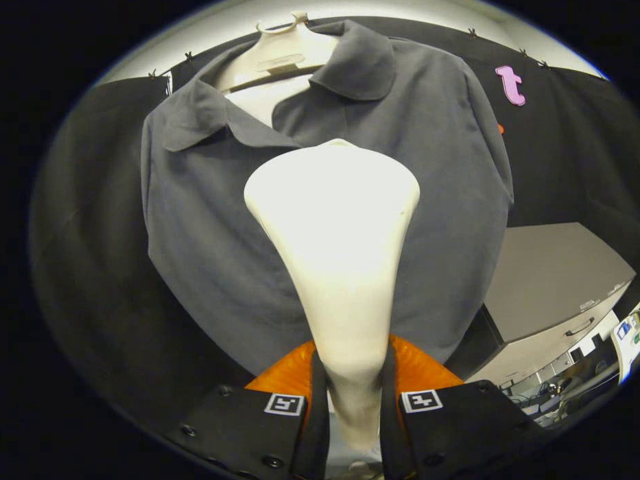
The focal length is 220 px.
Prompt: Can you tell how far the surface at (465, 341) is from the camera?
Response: 0.300 metres

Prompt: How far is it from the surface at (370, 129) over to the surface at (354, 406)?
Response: 0.242 metres

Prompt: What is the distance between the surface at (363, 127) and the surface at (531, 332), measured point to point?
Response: 0.372 metres

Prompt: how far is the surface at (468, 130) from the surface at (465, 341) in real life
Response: 0.384 metres

